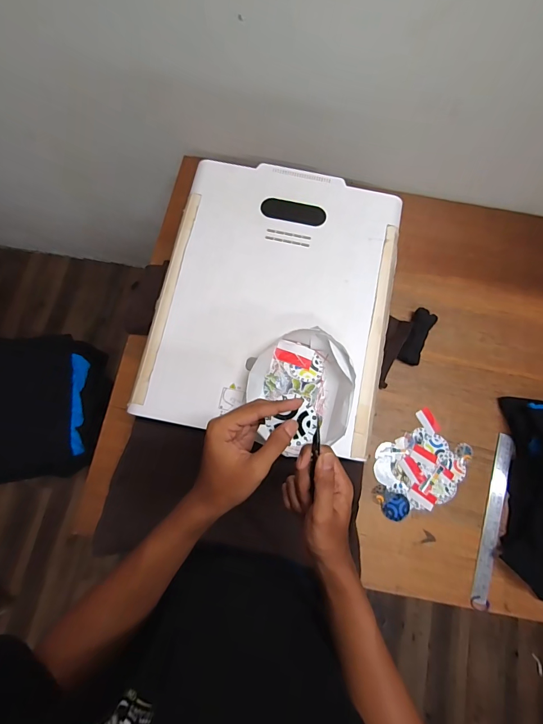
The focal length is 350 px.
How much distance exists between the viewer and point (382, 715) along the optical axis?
349 millimetres

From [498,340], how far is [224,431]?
28.19 inches

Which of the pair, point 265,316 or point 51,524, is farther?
point 51,524

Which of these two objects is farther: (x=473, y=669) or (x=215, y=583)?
(x=473, y=669)

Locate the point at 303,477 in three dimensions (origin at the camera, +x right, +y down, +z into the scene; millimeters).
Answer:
(35, 129, 394)

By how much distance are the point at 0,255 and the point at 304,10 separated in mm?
1647

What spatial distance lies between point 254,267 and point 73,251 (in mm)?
1543

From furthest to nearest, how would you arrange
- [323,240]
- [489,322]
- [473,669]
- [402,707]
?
[473,669], [489,322], [323,240], [402,707]

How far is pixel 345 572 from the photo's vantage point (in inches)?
14.85

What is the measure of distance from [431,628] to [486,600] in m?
0.91

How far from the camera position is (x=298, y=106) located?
3.535 feet

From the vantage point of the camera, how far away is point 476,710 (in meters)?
1.30

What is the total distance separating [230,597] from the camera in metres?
0.57

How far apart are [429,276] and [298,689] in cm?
81.7

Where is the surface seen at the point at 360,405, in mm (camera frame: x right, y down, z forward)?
(148, 72, 588)

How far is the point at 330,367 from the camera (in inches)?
23.19

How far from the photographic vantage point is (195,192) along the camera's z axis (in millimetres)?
678

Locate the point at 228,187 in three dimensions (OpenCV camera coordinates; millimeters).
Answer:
(-81, -330, 669)

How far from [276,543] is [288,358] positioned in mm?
374

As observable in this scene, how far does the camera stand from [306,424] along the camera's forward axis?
0.38 m

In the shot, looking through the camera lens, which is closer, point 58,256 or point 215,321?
point 215,321

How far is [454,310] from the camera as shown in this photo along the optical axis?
80.4 cm

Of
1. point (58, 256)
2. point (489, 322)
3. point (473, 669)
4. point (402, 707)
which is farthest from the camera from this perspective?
point (58, 256)
